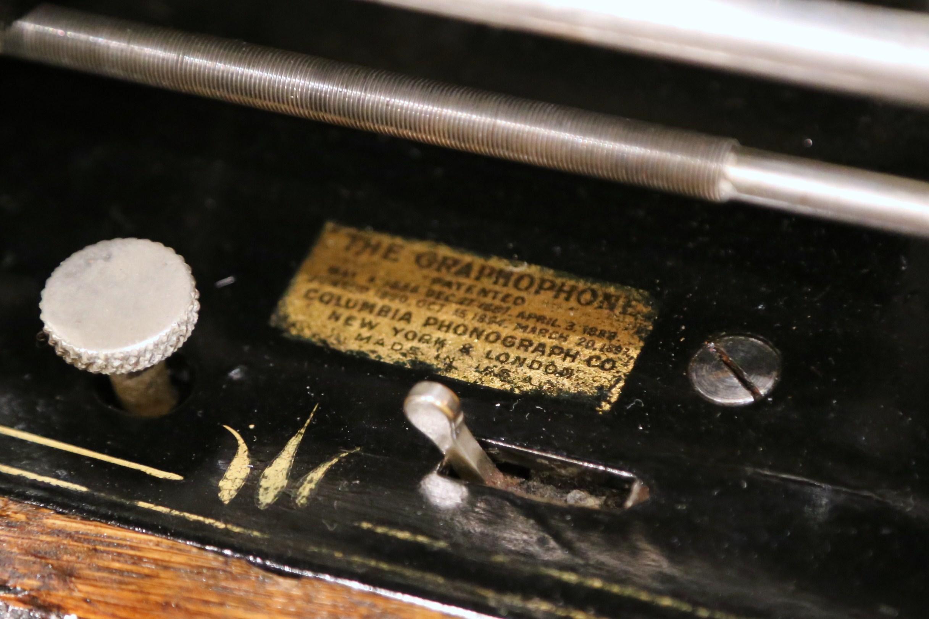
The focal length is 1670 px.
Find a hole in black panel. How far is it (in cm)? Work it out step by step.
Pixel: (562, 479)
Endpoints: (443, 464), (647, 497)
Size in the image = sqrt((647 - 443)**2 + (497 - 464)**2) = 207 px
Actual size ~ 2.3 cm
Depth = focal length * actual size / size in the image = 1670 * 2.3 / 207 = 18.6 cm
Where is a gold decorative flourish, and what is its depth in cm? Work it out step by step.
Pixel: (279, 469)
Endpoints: (258, 507), (317, 404)
Size in the image = sqrt((317 - 258)**2 + (507 - 404)**2) = 119 px
Actual size ~ 1.3 cm
Depth = focal length * actual size / size in the image = 1670 * 1.3 / 119 = 18.2 cm
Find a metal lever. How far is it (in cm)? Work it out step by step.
Pixel: (450, 432)
Endpoints: (413, 386), (494, 486)
Size in the image = sqrt((494 - 413)**2 + (486 - 386)**2) = 129 px
Actual size ~ 1.3 cm
Depth = focal length * actual size / size in the image = 1670 * 1.3 / 129 = 16.8 cm
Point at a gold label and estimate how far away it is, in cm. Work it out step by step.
Pixel: (467, 314)
Endpoints: (292, 284), (640, 348)
Size in the image = sqrt((640 - 292)**2 + (348 - 284)**2) = 354 px
Actual size ~ 4.1 cm
Depth = focal length * actual size / size in the image = 1670 * 4.1 / 354 = 19.3 cm
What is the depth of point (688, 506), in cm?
17.7
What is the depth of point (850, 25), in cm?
16.1
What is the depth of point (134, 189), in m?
0.216
